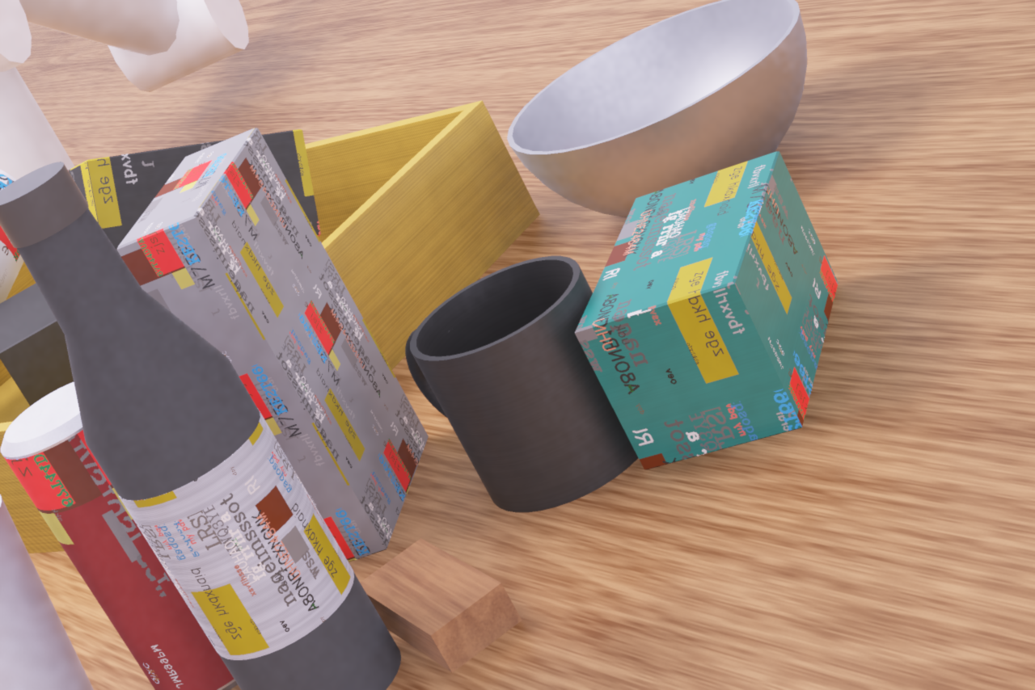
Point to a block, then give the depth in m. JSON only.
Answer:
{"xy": [440, 604], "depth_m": 0.784}

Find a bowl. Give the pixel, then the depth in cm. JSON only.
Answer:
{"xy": [660, 88], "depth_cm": 115.6}

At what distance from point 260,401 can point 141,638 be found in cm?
10.9

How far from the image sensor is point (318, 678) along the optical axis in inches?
30.26

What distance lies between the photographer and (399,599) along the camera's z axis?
0.802 m

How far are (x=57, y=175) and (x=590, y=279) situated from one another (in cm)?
39.4

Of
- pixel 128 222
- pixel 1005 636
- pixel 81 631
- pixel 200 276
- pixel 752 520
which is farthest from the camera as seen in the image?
pixel 128 222

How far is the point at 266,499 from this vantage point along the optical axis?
74.9 cm

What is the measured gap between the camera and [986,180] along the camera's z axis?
0.939 metres

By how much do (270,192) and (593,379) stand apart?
0.562 ft

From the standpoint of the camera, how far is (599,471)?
2.778ft

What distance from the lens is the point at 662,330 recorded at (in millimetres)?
807

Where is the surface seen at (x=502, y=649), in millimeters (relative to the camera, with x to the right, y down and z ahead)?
(-6, 114, 771)

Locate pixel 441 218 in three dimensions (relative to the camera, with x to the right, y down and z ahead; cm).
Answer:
(-4.1, -6.8, 111.0)

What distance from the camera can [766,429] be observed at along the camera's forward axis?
81.8 centimetres

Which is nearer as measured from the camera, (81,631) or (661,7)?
(81,631)

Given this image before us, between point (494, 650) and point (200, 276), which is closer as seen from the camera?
point (494, 650)

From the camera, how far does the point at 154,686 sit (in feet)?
2.782
